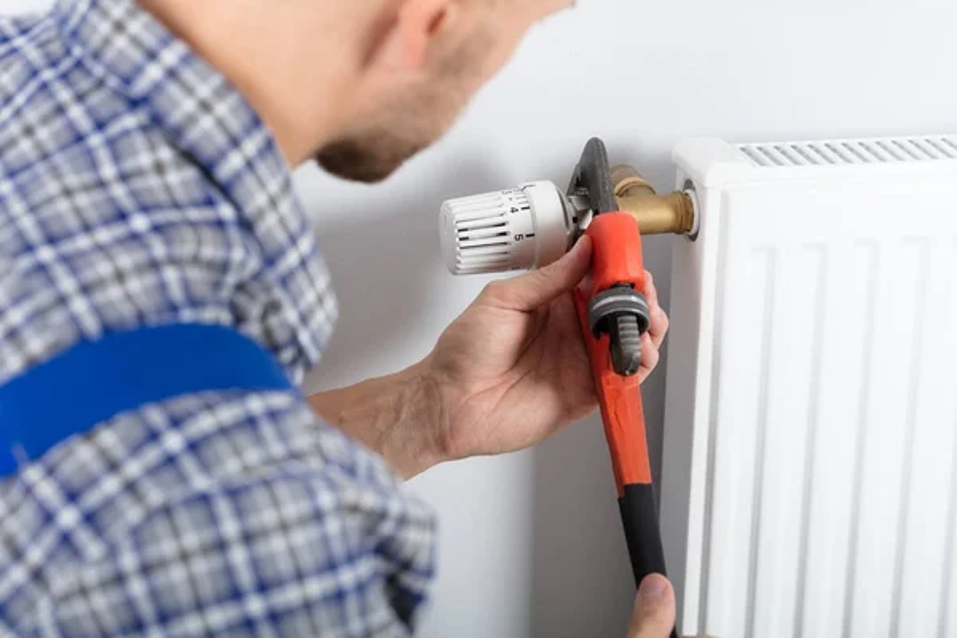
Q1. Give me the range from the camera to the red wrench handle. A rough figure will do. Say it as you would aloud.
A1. seven hundred seventy-five millimetres

